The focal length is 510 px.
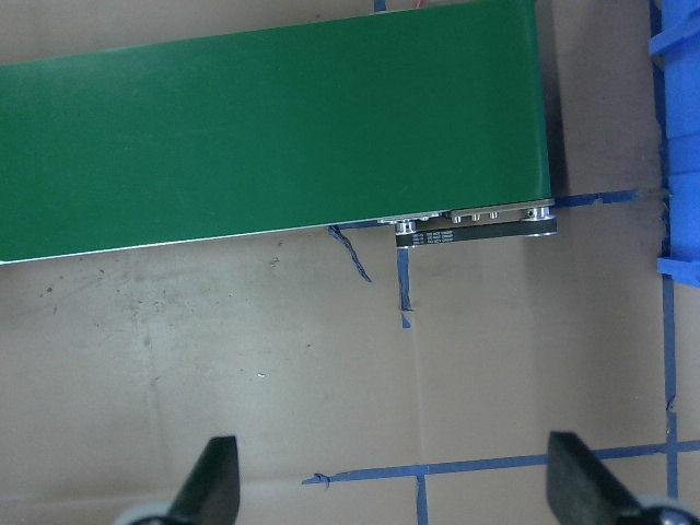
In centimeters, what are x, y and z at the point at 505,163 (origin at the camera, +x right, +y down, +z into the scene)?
(11.6, -7.5, 38.3)

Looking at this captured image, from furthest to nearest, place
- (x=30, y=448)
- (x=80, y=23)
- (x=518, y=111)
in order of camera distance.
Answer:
(x=30, y=448) > (x=80, y=23) > (x=518, y=111)

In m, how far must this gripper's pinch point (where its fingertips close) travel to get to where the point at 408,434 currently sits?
0.339

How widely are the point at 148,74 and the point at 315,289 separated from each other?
22.2cm

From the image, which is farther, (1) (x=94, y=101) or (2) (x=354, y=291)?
(2) (x=354, y=291)

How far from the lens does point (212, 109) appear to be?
38.5cm

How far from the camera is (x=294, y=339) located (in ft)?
1.553

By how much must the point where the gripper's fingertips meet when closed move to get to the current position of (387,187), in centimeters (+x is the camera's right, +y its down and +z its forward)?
(1.5, -11.5, 22.6)

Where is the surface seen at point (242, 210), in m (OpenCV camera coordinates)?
(-0.084, -0.040, 0.390)

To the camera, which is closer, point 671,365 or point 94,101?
point 94,101

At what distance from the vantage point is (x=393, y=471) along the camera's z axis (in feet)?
1.588

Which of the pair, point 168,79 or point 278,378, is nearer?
point 168,79

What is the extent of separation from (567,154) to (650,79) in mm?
96

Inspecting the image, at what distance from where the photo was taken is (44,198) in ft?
1.287

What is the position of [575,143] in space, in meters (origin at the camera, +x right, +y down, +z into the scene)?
(0.198, -0.105, 0.450)

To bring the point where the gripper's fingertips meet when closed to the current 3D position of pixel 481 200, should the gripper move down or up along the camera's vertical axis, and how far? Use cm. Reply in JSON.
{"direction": "up", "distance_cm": 10.4}

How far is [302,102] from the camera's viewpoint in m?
0.383

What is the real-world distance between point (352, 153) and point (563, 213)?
0.206 metres

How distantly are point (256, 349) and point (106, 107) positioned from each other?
239mm

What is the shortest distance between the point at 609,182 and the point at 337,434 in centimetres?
33.9

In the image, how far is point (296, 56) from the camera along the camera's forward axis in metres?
0.379

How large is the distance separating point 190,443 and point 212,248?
0.618ft

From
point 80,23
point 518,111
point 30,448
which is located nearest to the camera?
point 518,111

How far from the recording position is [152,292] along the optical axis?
471 mm

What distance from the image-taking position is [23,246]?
394 mm

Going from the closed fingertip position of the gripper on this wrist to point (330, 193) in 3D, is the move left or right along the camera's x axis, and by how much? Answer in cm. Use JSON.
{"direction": "left", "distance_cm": 2.8}

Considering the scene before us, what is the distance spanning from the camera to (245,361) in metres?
0.476
